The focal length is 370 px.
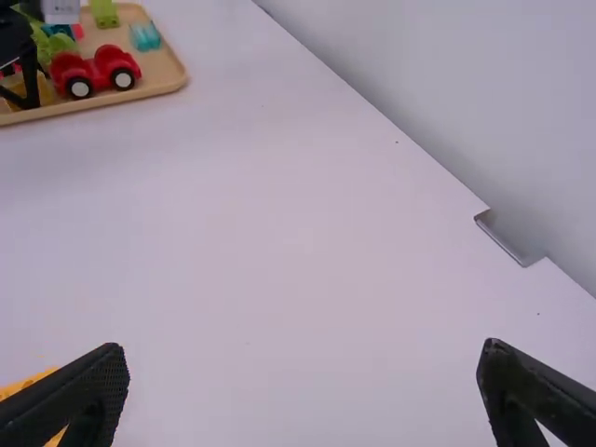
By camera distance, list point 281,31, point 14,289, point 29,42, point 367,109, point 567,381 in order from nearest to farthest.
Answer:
point 567,381, point 14,289, point 29,42, point 367,109, point 281,31

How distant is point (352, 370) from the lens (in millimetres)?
251

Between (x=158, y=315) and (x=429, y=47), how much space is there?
1.244 ft

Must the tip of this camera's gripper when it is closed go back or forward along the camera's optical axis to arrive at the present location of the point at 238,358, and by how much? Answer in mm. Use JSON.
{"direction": "forward", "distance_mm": 155}

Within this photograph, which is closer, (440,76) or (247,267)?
(247,267)

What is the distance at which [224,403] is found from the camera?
23.1 cm

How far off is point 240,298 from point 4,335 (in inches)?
6.32

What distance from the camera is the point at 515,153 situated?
34.8cm

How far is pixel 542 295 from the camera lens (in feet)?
0.999

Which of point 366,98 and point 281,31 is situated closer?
point 366,98

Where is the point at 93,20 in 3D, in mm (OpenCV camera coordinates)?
(-310, -312, 545)

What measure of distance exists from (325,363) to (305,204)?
0.495 ft

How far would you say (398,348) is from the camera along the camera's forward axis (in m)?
0.264

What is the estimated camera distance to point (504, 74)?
0.334 meters

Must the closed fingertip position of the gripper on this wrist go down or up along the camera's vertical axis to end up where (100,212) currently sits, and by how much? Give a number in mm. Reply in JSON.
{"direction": "up", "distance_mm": 48}

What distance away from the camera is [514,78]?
1.074ft

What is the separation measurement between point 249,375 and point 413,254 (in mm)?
172

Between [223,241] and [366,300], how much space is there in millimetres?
128

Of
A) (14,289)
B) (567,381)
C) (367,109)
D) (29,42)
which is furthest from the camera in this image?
(367,109)

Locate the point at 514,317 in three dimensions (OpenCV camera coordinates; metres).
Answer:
(0.172, 0.071, 0.289)

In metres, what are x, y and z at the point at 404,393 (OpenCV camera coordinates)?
(0.071, 0.111, 0.244)

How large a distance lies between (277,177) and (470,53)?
22.6cm

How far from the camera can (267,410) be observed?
9.07 inches

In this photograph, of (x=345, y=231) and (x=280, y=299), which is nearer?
(x=280, y=299)

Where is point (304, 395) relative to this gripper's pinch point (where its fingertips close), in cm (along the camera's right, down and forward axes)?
(0.2, 7.5, 14.3)

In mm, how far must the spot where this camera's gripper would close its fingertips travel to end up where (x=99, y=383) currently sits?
48

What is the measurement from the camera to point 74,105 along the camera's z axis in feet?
1.311
